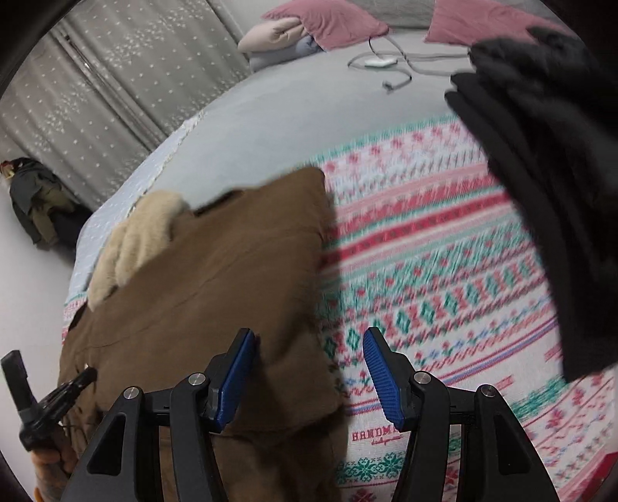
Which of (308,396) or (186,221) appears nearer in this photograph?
(308,396)

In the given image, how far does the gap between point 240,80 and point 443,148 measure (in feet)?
7.863

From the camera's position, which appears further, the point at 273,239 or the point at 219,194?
the point at 219,194

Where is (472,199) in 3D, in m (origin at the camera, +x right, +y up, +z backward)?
(0.139, 0.062, -0.165)

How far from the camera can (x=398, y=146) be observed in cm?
23.2

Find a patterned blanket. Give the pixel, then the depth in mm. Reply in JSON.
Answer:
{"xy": [444, 270], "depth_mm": 148}

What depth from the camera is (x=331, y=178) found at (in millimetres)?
241

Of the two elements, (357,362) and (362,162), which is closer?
(357,362)

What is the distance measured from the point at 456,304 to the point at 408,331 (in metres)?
0.037

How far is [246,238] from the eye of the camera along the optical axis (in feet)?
0.562

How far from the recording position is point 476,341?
0.391 ft

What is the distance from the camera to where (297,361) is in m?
0.121

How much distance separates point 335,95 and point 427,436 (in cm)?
51.4

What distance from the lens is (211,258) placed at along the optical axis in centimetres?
18.4

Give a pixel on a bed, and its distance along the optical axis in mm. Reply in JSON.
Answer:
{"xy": [270, 100], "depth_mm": 514}

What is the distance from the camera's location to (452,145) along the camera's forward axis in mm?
205

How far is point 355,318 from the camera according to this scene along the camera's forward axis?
0.517 ft

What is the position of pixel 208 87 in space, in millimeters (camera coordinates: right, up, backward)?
(-937, 1676, -1545)

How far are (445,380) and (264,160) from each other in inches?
13.48
